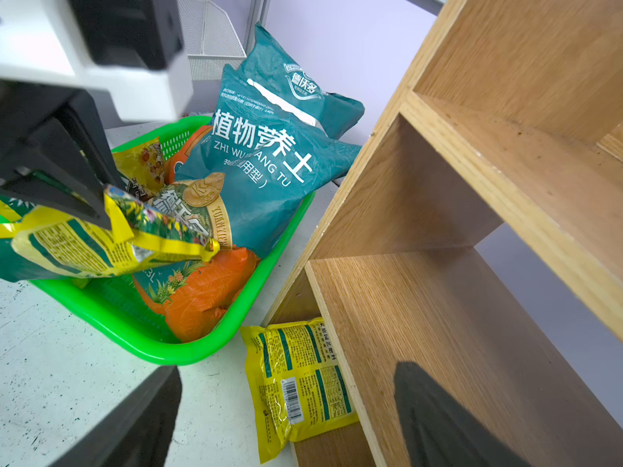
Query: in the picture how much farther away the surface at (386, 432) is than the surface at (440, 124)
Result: About 2.0 inches
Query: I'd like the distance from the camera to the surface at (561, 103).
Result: About 8.2 inches
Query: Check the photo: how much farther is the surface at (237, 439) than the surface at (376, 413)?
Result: About 3.7 inches
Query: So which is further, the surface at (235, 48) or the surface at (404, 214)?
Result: The surface at (235, 48)
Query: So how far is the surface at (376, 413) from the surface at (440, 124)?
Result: About 7.0 inches
